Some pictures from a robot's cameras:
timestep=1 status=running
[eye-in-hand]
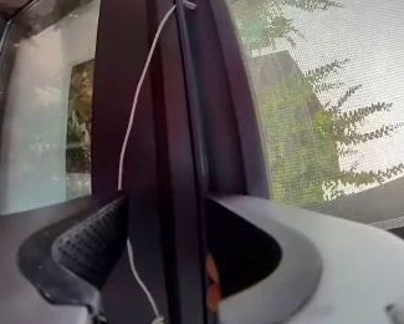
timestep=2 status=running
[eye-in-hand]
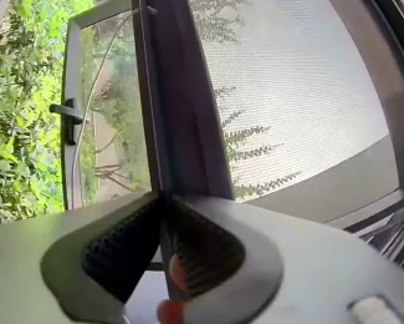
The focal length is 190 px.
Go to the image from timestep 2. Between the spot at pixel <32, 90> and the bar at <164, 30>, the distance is 54.3 centimeters.
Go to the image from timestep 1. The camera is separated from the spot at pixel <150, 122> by 10.3 centimeters.
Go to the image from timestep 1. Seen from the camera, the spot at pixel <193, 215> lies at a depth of 10.6 centimeters.
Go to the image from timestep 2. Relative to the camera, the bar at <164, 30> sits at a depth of 10.5 centimeters.
